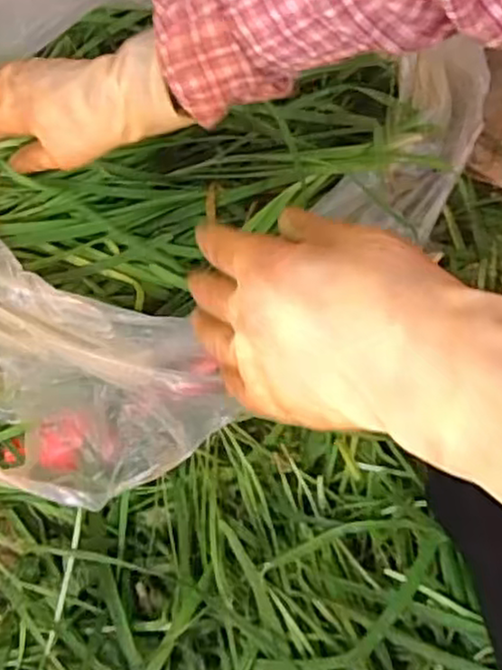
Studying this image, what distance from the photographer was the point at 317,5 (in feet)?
1.144

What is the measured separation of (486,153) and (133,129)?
17.11 inches

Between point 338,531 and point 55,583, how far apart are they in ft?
0.806

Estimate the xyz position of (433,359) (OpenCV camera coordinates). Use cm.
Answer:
(6.3, 0.6, 25.4)

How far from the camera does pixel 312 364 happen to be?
0.278m

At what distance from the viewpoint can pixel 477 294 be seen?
256 millimetres

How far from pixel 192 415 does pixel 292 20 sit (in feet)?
0.970

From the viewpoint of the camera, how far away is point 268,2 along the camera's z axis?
36.1 cm

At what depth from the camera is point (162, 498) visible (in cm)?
62.9

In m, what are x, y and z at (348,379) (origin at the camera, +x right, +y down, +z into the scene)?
(0.035, 0.014, 0.271)

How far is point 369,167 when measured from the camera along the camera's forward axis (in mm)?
600

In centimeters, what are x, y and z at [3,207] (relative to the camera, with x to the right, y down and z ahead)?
(-20.5, -10.7, 53.7)

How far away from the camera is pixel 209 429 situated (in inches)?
21.11

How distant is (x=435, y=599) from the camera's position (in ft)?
1.747

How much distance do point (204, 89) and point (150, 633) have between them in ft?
1.418

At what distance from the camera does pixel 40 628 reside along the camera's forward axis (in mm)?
602

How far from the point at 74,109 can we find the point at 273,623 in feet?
1.333
